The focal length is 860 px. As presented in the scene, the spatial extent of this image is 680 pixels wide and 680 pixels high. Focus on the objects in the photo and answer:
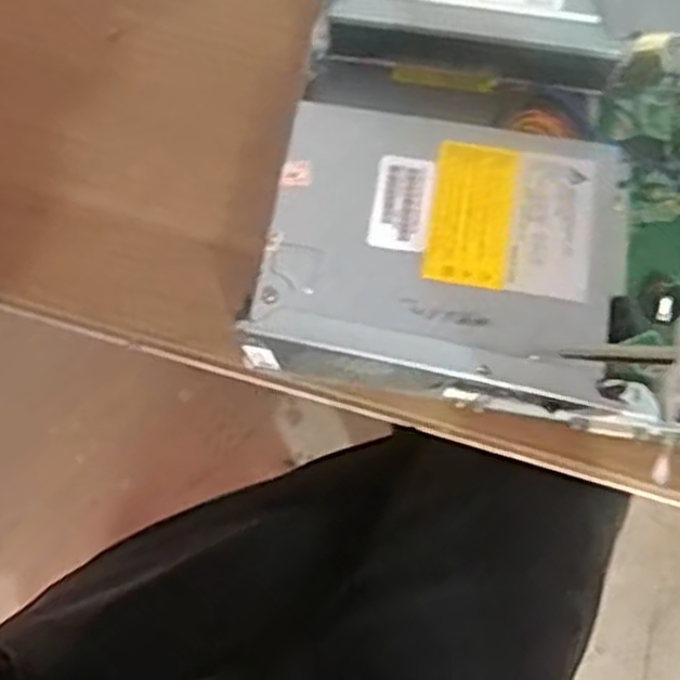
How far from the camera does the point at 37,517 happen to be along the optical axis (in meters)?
1.136

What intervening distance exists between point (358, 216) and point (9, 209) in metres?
0.212

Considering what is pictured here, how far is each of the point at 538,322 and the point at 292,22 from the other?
0.248 metres

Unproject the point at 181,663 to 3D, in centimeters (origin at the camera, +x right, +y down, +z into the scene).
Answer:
(-8.3, 16.5, 48.6)

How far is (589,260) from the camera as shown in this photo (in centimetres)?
36.3

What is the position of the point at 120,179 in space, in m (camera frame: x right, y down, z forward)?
(-0.119, -0.090, 0.461)

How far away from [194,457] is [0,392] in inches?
10.52

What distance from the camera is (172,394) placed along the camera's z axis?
3.756 ft

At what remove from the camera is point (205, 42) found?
1.592 ft

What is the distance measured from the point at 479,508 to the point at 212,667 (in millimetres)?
162

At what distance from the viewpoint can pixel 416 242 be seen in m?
0.368

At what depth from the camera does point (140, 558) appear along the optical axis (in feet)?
1.827

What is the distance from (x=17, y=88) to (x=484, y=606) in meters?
0.383

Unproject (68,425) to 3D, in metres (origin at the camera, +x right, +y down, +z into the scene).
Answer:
(-0.351, 0.100, 1.149)

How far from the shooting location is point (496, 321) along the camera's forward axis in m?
0.358

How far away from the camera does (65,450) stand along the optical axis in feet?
3.755

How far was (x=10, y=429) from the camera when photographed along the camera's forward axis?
3.756 feet
